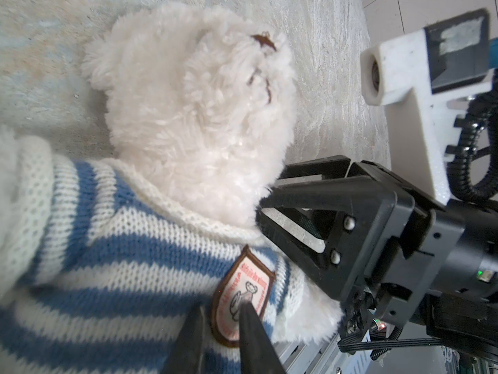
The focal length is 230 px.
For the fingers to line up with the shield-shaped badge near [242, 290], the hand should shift 1.1 centimeters to the right.
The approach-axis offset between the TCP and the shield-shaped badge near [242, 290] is 1.2 centimeters.
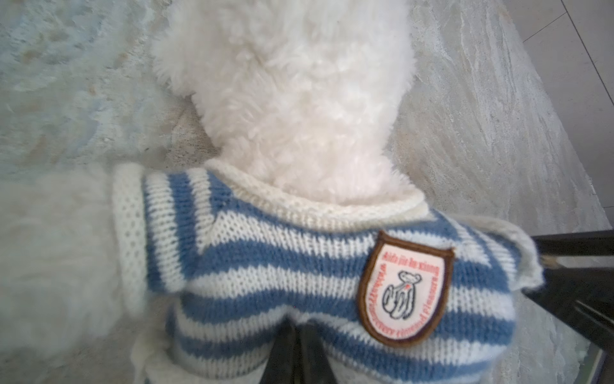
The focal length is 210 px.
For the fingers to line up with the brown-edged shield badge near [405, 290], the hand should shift 3.9 centimeters to the right.
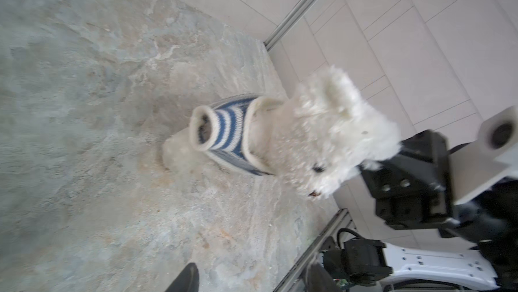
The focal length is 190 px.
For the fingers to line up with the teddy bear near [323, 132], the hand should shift 6.2 centimeters to the right.
